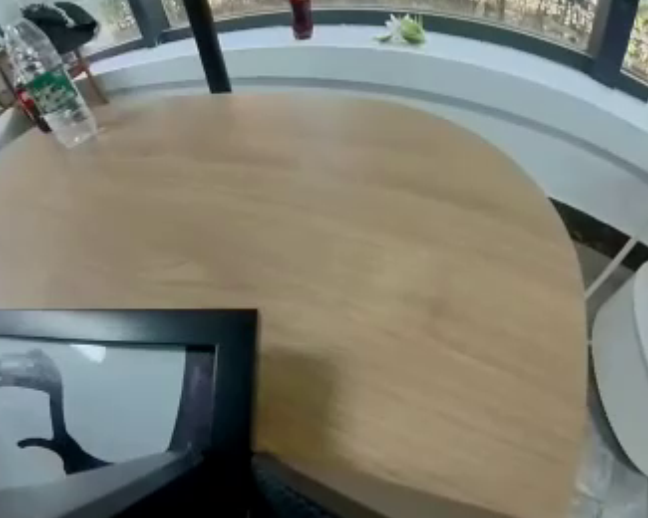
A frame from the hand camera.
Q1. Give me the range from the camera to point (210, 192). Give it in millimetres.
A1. 240

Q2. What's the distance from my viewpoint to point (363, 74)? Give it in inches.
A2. 30.4

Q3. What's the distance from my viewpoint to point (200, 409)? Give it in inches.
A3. 3.9

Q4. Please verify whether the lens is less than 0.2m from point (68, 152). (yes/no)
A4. No.

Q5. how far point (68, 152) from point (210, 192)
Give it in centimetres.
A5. 30.7

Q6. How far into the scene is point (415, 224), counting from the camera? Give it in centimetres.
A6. 21.3

